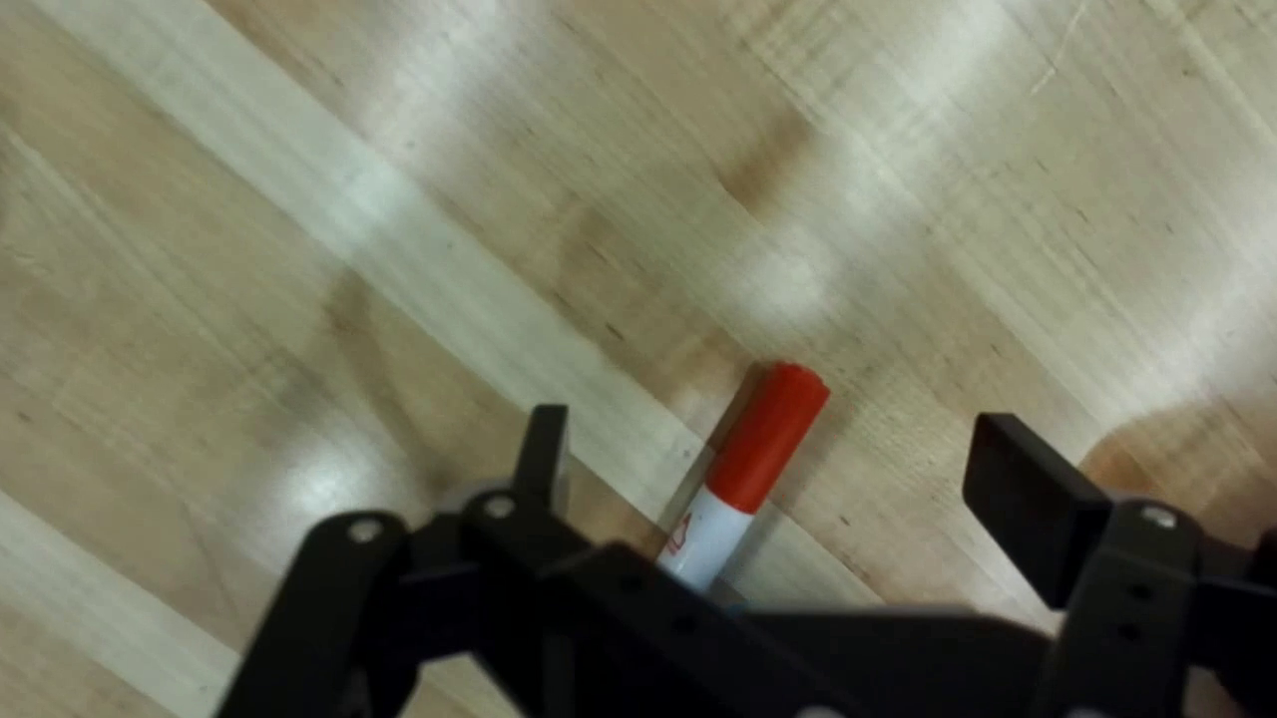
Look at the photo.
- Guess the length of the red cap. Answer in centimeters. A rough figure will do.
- 4 centimetres
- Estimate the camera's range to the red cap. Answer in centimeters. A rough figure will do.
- 19 centimetres
